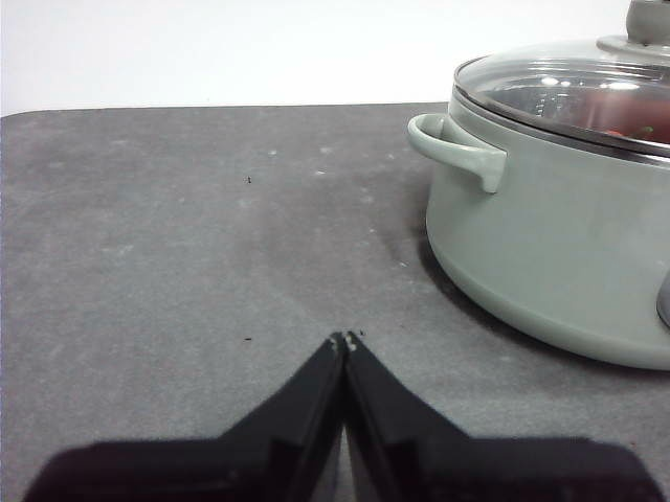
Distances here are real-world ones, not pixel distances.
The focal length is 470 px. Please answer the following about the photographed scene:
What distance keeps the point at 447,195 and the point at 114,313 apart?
0.23 m

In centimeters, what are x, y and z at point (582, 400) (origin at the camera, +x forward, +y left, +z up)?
(26.6, -13.3, -8.3)

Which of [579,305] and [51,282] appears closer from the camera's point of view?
[579,305]

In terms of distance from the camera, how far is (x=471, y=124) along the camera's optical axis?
0.918 ft

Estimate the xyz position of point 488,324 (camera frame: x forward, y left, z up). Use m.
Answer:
(0.317, -0.097, -0.049)

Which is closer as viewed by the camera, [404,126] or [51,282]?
[51,282]

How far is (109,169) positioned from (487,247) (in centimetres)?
41.1

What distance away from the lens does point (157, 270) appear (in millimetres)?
358

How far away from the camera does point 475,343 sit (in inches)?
11.90

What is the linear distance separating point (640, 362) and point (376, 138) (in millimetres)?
428

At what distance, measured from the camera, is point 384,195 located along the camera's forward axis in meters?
0.48

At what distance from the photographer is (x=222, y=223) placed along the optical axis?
42.2 centimetres

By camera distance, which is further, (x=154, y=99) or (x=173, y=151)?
(x=154, y=99)

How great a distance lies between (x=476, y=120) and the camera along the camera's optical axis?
275mm

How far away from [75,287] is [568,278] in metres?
0.32

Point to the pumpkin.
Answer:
[618,110]

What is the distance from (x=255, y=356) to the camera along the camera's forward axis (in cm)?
28.8

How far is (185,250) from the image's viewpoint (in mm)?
381
